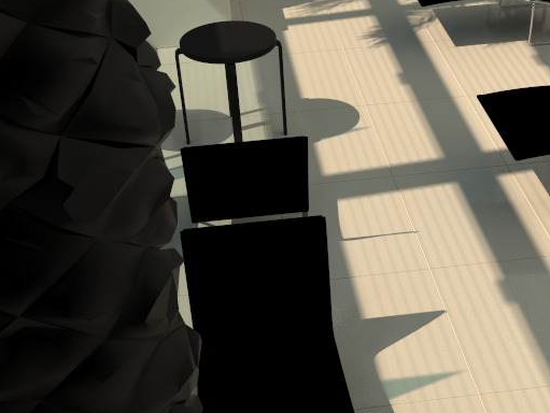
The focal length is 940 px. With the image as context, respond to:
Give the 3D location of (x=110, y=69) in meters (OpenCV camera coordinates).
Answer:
(-0.09, -0.07, 0.54)

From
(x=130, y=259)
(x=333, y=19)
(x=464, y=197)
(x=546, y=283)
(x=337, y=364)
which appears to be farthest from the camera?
(x=333, y=19)

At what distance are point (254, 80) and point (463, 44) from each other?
1.92 metres

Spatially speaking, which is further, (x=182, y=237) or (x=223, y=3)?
(x=223, y=3)

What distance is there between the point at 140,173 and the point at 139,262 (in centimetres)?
6

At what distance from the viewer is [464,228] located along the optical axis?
6.02 m

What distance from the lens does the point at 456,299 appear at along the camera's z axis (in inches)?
213

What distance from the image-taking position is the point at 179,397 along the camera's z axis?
0.68 meters

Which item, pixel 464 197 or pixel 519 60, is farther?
pixel 519 60

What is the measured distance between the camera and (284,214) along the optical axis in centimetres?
630

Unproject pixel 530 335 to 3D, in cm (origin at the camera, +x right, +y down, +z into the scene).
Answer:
(141, 70, 509)

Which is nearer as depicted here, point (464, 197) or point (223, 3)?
point (464, 197)

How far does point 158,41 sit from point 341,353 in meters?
4.56

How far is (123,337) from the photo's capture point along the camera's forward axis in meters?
0.59

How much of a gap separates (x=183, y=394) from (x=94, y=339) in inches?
5.4

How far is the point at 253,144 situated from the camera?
5324 millimetres

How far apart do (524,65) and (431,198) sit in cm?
232

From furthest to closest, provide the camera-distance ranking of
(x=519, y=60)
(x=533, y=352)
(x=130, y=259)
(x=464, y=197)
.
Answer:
(x=519, y=60) > (x=464, y=197) > (x=533, y=352) > (x=130, y=259)

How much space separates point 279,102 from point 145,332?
719 centimetres

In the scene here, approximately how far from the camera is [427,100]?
300 inches

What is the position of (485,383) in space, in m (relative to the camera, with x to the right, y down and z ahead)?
(1.10, 0.92, 4.77)

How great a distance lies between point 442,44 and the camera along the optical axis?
854 centimetres

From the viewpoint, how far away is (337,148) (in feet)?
23.0
